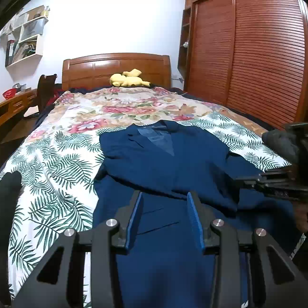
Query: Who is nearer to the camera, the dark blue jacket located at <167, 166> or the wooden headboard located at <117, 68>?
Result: dark blue jacket
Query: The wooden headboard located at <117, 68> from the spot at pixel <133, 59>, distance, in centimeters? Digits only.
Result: 24.0
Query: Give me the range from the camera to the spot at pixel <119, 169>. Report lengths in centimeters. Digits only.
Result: 35.6
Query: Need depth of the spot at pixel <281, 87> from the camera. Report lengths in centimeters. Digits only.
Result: 59.5
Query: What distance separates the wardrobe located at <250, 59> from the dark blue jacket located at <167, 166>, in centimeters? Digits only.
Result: 108.4
